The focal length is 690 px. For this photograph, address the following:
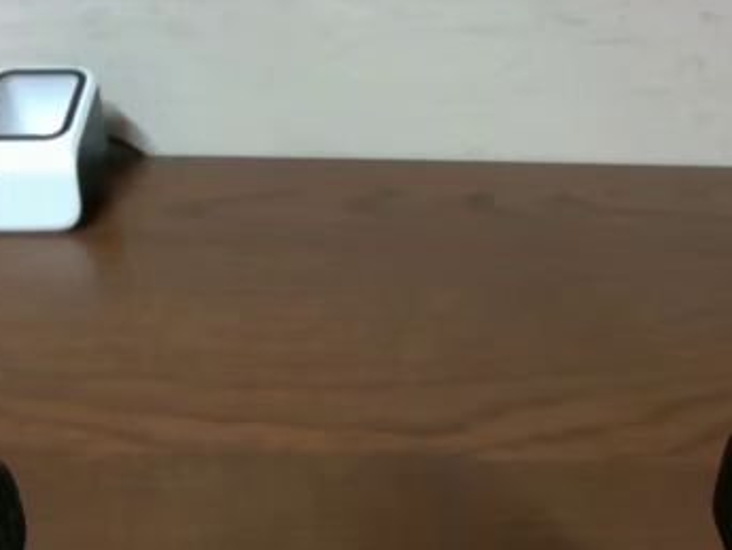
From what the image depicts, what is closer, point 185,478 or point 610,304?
point 185,478

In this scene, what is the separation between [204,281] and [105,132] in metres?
0.239

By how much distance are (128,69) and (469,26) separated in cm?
28.4

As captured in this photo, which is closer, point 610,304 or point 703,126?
point 610,304

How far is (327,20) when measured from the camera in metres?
0.546

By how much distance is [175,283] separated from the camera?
43.4 cm

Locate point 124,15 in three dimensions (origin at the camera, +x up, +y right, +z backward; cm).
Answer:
(20.9, -19.5, -54.4)

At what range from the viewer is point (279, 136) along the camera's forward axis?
1.958ft

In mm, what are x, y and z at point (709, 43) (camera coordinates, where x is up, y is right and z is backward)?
(188, 279, -557)

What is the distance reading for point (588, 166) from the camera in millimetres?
605

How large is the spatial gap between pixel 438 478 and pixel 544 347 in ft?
0.383

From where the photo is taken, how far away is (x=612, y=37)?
554 mm

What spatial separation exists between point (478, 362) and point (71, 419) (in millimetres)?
210

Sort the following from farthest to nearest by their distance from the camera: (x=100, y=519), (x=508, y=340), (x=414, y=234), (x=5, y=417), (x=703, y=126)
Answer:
(x=703, y=126) → (x=414, y=234) → (x=508, y=340) → (x=5, y=417) → (x=100, y=519)

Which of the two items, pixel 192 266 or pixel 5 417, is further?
pixel 192 266

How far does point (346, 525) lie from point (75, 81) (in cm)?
39.1

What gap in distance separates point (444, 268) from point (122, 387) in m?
0.214

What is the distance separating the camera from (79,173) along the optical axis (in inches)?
18.41

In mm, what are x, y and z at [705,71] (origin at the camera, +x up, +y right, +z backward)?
(169, 281, -569)

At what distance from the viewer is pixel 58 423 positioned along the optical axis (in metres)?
0.330

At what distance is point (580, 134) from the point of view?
596 mm

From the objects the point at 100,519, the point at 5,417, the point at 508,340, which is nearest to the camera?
the point at 100,519

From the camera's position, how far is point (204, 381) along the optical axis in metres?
0.359
